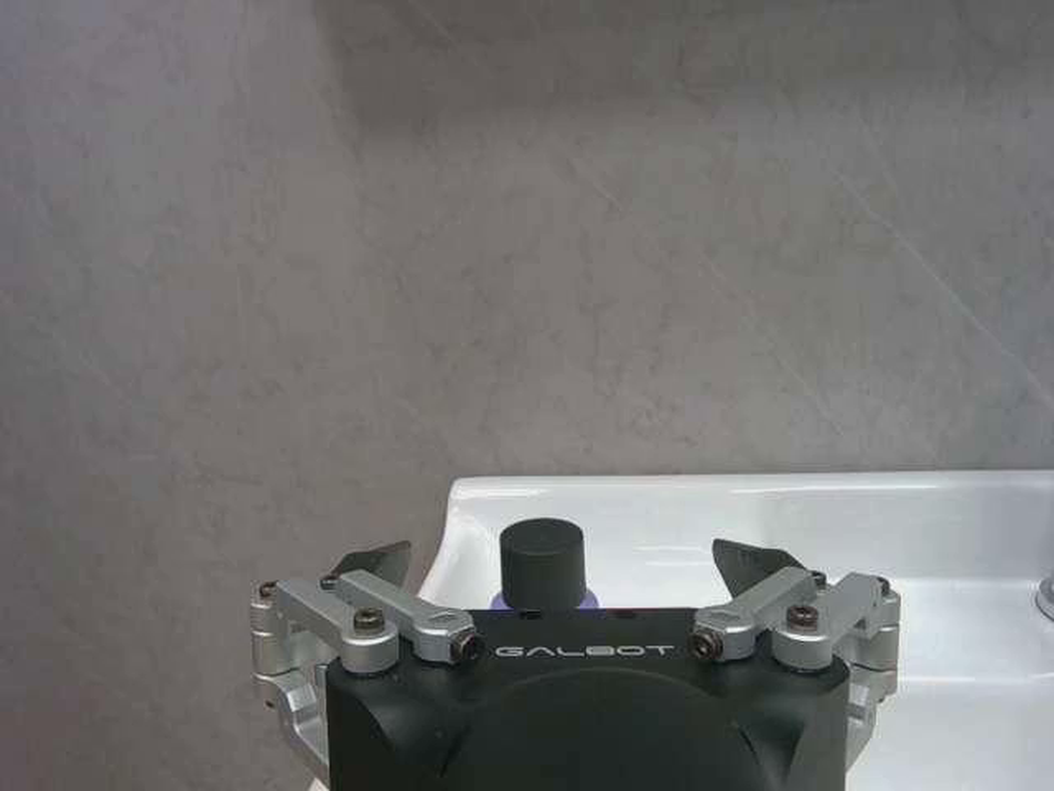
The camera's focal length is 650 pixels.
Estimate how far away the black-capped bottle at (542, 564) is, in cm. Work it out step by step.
Real span ≈ 3.2 cm
Edge pixels: (501, 566), (584, 564)
Span in the image = √((584 - 501)² + (566 - 564)²) = 83 px
Distance = focal length · real span / span in the image = 650 · 3.2 / 83 = 25.1 cm
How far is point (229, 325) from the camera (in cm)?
47.1
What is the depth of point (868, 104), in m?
0.385
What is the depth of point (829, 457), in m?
0.442
